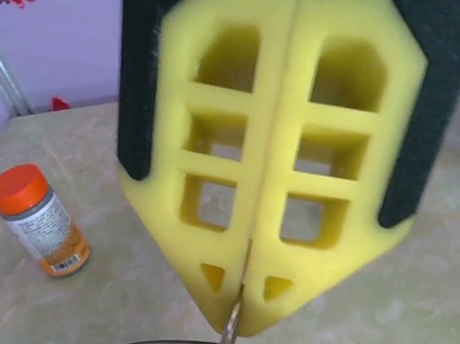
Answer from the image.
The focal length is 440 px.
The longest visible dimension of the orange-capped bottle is 11.4 centimetres.
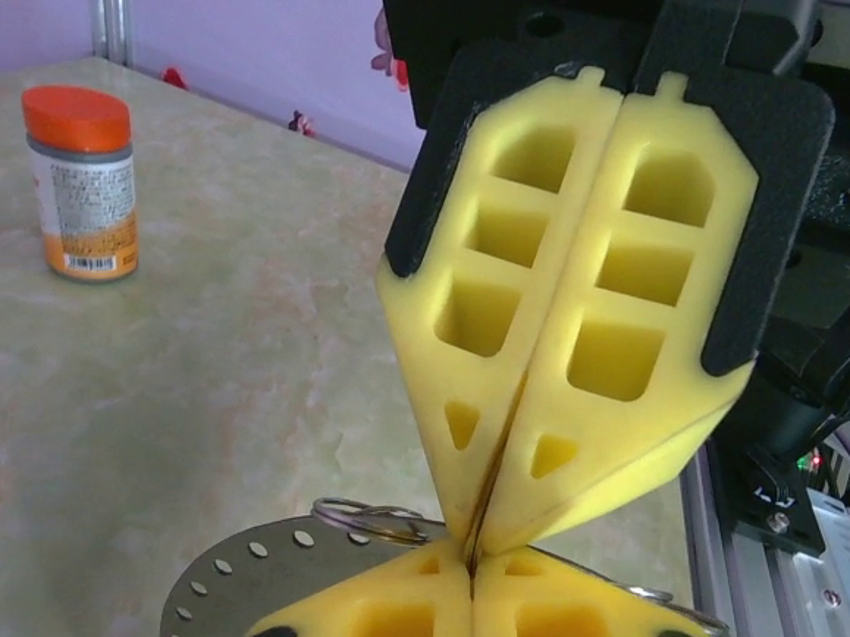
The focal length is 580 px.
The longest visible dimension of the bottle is 11.5 centimetres.
